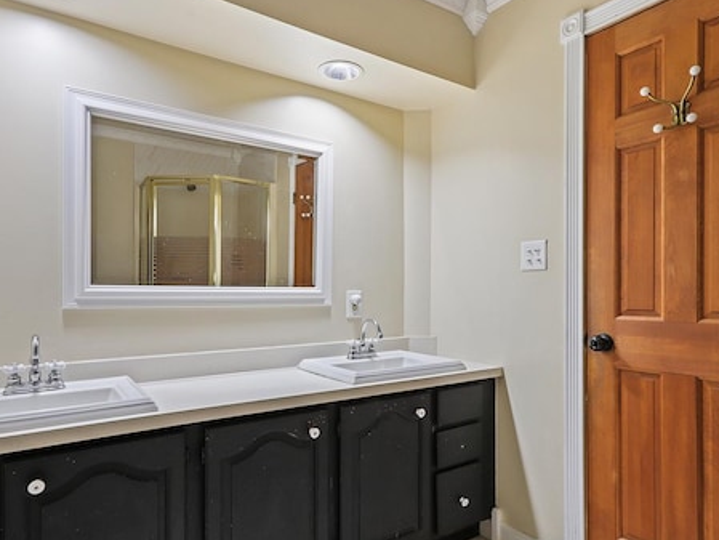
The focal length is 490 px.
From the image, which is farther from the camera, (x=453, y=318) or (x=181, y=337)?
(x=453, y=318)

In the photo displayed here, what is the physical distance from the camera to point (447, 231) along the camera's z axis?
8.12 ft

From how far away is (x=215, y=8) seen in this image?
5.67 ft

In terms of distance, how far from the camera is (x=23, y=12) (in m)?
1.70

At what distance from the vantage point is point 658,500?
1.63 m

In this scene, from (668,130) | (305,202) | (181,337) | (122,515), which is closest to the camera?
(122,515)

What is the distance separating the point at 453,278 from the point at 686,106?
1.16m

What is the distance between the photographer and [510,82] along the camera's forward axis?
2.19 metres

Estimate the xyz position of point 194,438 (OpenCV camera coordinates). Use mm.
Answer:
(-496, 508, 1458)

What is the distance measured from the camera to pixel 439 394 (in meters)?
2.01

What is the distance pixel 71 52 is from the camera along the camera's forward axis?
70.1 inches

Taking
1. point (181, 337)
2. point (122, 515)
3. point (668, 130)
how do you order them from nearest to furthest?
point (122, 515) < point (668, 130) < point (181, 337)

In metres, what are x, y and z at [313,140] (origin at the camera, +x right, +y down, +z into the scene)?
(-0.21, -0.60, 2.31)

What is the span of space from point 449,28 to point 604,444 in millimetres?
1873

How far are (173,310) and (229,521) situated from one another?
0.84 metres

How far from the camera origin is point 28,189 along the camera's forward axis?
169cm

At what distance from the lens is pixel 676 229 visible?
160 centimetres

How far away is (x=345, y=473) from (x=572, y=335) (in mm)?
1003

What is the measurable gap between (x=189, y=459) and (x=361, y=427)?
614 mm

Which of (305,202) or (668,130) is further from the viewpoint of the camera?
(305,202)

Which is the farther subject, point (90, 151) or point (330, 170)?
point (330, 170)

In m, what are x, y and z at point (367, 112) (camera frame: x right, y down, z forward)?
(0.04, -0.78, 2.50)

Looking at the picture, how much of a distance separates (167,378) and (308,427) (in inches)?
24.2
